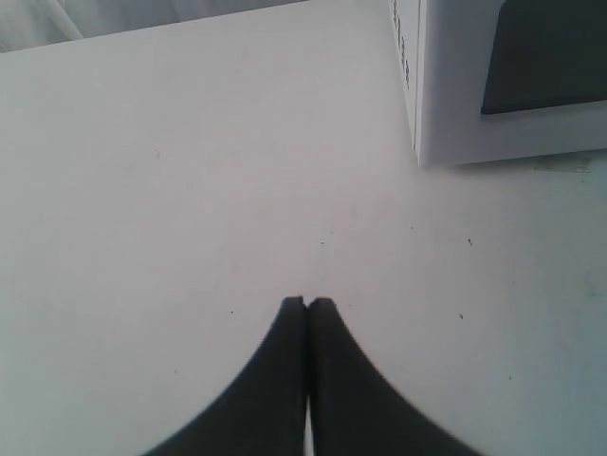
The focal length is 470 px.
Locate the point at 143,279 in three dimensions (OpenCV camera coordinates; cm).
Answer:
(-16.4, 7.5, 48.5)

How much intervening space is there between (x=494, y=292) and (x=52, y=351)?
41.6 cm

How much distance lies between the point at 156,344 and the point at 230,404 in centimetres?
40.0

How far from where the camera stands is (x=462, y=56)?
1.183ft

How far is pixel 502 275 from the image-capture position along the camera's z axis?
424mm

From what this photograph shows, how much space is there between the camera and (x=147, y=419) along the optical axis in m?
0.400

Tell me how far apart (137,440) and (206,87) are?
1.482 feet

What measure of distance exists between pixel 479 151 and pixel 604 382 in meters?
0.221

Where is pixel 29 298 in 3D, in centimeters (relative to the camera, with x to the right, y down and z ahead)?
(-28.5, 9.6, 49.4)

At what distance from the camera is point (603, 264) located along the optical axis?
41.4cm

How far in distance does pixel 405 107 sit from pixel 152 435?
438mm

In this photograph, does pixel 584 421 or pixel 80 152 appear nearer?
pixel 584 421

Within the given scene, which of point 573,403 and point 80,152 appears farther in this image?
point 80,152

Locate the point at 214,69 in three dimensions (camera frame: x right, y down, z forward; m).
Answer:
(-0.127, -0.200, 0.683)

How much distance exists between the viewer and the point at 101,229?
536mm

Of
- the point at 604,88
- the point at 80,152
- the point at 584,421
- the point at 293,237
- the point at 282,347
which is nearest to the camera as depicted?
the point at 282,347

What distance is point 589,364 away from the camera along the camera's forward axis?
368 millimetres

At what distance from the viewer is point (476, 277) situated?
42.6 centimetres

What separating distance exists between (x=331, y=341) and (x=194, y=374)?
360 millimetres

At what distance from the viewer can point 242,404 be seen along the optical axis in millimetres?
72

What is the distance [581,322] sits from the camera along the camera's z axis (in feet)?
1.272

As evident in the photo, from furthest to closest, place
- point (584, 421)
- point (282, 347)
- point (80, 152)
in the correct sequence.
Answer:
point (80, 152) → point (584, 421) → point (282, 347)

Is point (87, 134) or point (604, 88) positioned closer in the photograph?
point (604, 88)
